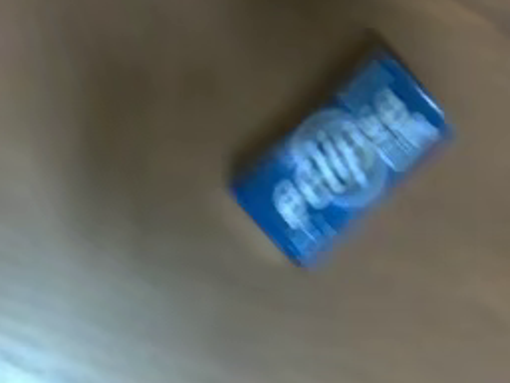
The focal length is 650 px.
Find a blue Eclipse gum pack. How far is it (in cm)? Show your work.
Location: (359, 144)
Edges: (263, 230), (421, 87)
Apparent span = sqrt((421 - 263)**2 + (230 - 87)**2) = 213 px
Physical span ~ 7.9 cm
Distance = focal length * physical span / apparent span = 650 * 7.9 / 213 = 24.1 cm
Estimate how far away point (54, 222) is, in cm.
25.0
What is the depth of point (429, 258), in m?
0.259
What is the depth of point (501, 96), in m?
0.263
